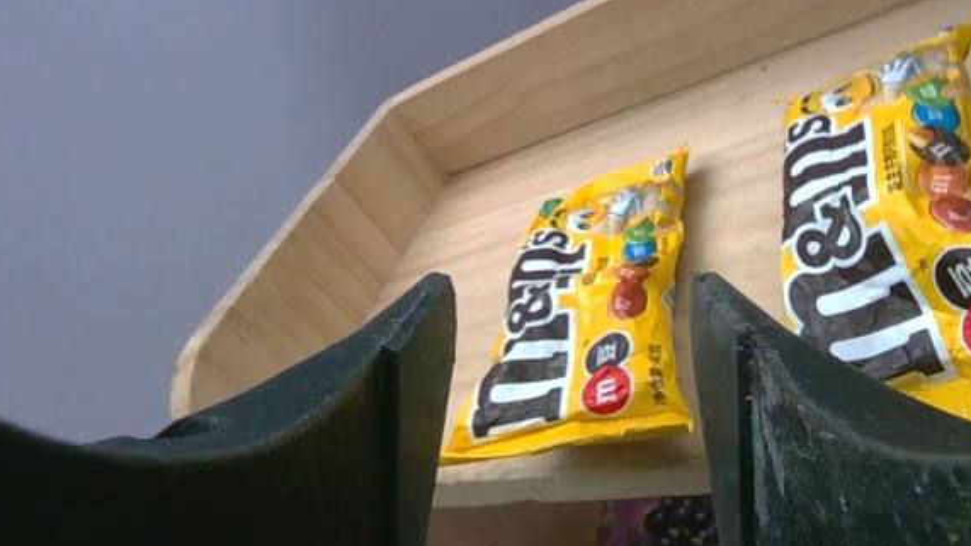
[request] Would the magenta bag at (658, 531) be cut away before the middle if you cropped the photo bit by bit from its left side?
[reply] No
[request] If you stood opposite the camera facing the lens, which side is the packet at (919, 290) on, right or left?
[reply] Left
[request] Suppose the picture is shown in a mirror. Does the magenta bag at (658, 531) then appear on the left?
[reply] Yes
